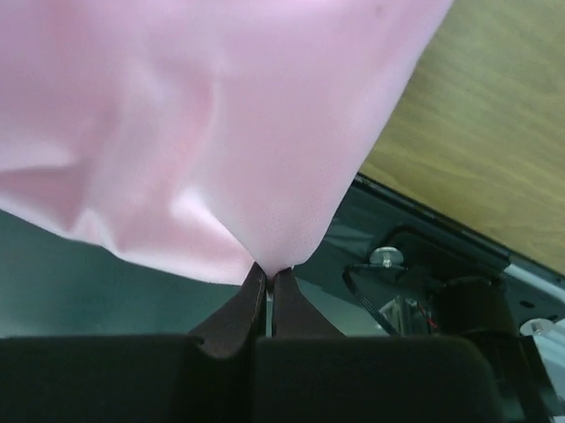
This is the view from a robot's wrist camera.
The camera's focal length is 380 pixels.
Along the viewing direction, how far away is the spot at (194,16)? It's roughly 20.6 centimetres from the lens.
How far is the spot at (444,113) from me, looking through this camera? 24.9 centimetres, roughly.
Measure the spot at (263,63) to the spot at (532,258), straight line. Close to 27.9 centimetres.
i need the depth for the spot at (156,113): Estimated at 22.6 centimetres.
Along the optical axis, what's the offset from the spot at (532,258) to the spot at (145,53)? Something like -10.2 centimetres.
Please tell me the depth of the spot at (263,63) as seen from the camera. 21.2 centimetres from the camera.
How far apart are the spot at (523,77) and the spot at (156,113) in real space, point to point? About 22.5 centimetres, straight-line.
